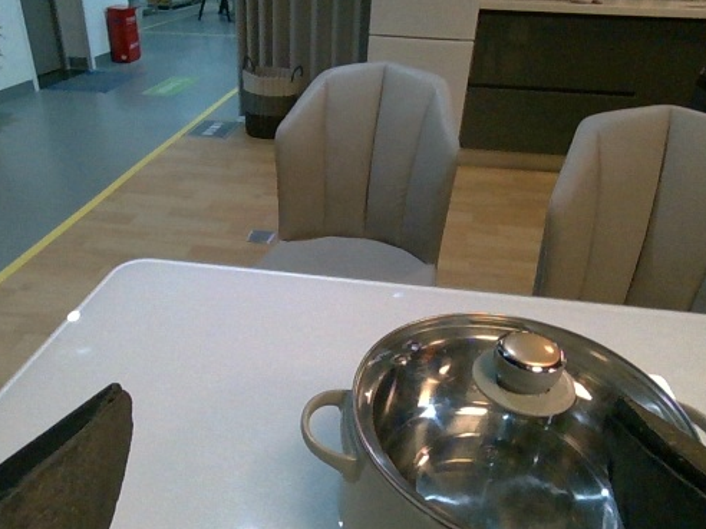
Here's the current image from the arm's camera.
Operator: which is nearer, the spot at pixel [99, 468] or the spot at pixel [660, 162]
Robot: It looks like the spot at pixel [99, 468] is nearer.
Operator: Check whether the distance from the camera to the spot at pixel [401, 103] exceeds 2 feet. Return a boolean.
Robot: True
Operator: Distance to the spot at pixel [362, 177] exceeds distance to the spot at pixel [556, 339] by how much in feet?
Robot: Approximately 3.6 feet.
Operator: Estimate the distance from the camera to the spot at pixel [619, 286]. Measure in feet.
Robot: Somewhere near 4.2 feet.
